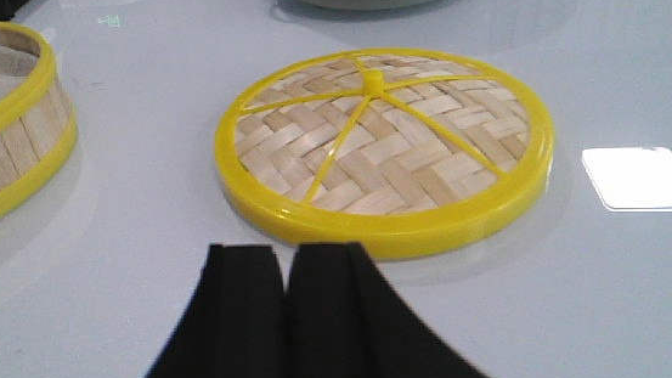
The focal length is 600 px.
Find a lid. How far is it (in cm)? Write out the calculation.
Position in the image: (406, 153)
Edge pixels: (215, 153), (551, 153)
Size in pixels = 551 - 215 = 336 px
Real size: about 20.7 cm
Depth = focal length * real size / size in pixels = 600 * 20.7 / 336 = 37.0 cm
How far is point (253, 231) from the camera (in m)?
0.36
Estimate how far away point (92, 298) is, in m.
0.33
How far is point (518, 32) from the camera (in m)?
0.54
